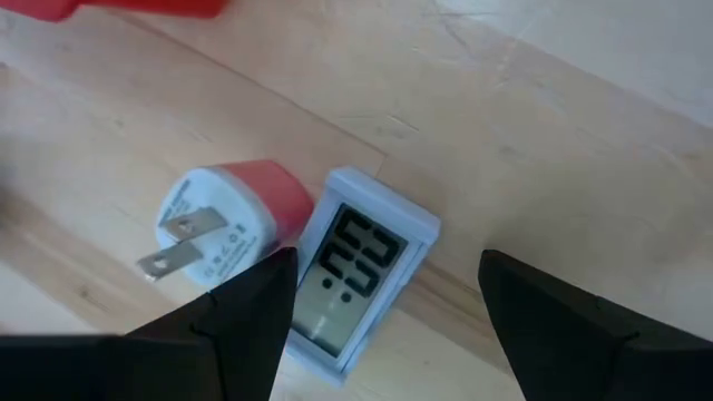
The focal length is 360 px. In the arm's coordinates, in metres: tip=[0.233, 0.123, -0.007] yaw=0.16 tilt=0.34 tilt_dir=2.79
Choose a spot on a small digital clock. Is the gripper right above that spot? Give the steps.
Small digital clock: pixel (355, 283)
Going straight down, the gripper lands at: (391, 264)
Error right in the picture ≈ -0.010 m
Error up in the picture ≈ -0.005 m
Picture right, in the arm's axes = (cos(yaw), sin(yaw)) = (cos(0.16), sin(0.16)) = (0.987, 0.159)
Picture up, in the arm's axes = (-sin(yaw), cos(yaw)) = (-0.159, 0.987)
Move = error right * picture right + error up * picture up = -0.010 * (0.987, 0.159) + (-0.005) * (-0.159, 0.987) = (-0.009, -0.007) m
Goal = tip + move = (0.233, 0.123) + (-0.009, -0.007) = (0.224, 0.116) m
Distance to move = sqrt((-0.009)^2 + (-0.007)^2) = 0.011 m
Lined up (within 0.02 m)? 0.011 < 0.02, so yes
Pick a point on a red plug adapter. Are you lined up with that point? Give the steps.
Red plug adapter: pixel (223, 223)
Going straight down, the gripper lands at: (391, 264)
Error right in the picture ≈ -0.038 m
Error up in the picture ≈ 0.016 m
Picture right, in the arm's axes = (cos(yaw), sin(yaw)) = (cos(0.16), sin(0.16)) = (0.987, 0.159)
Picture up, in the arm's axes = (-sin(yaw), cos(yaw)) = (-0.159, 0.987)
Move = error right * picture right + error up * picture up = -0.038 * (0.987, 0.159) + 0.016 * (-0.159, 0.987) = (-0.040, 0.010) m
Goal = tip + move = (0.233, 0.123) + (-0.040, 0.010) = (0.193, 0.133) m
Distance to move = sqrt((-0.040)^2 + 0.010^2) = 0.041 m
Lined up (within 0.02 m)? 0.041 >= 0.02, so no
